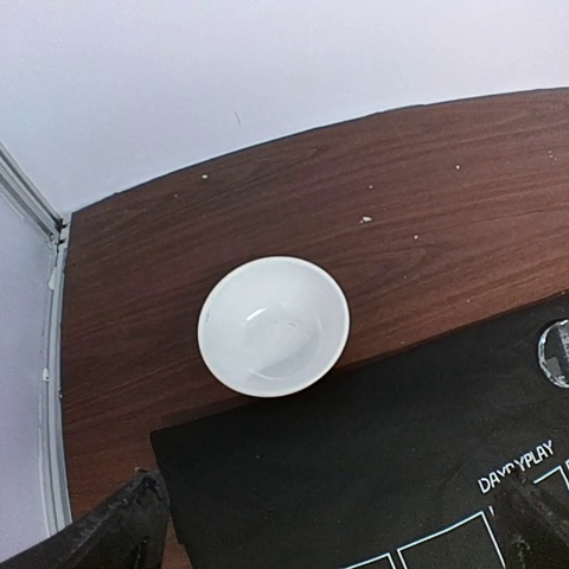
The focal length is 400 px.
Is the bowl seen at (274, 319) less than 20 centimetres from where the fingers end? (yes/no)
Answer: no
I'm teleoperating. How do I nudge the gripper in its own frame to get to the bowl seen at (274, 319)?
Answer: 5.0 centimetres left / 7.5 centimetres down / 23.8 centimetres forward
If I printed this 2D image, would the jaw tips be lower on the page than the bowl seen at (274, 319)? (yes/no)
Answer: yes
